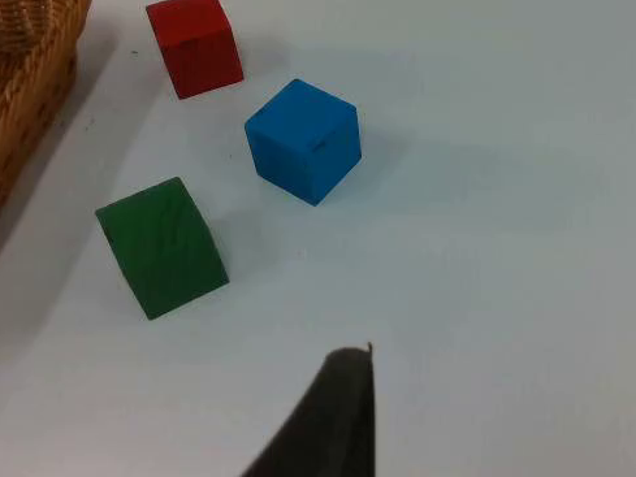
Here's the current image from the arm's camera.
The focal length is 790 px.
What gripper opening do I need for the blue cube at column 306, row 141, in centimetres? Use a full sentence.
From the image, the width of the blue cube at column 306, row 141 is estimated at 7.4 centimetres.
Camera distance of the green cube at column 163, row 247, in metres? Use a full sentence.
The range from the camera to the green cube at column 163, row 247 is 0.424 metres.
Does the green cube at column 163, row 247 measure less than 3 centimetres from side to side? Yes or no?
no
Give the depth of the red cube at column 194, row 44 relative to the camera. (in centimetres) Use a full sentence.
The distance between the lens and the red cube at column 194, row 44 is 54.1 centimetres.
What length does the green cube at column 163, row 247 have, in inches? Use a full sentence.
Tip to tip, the green cube at column 163, row 247 measures about 2.7 inches.
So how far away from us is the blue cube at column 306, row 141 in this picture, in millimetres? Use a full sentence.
The blue cube at column 306, row 141 has a depth from the camera of 471 millimetres.
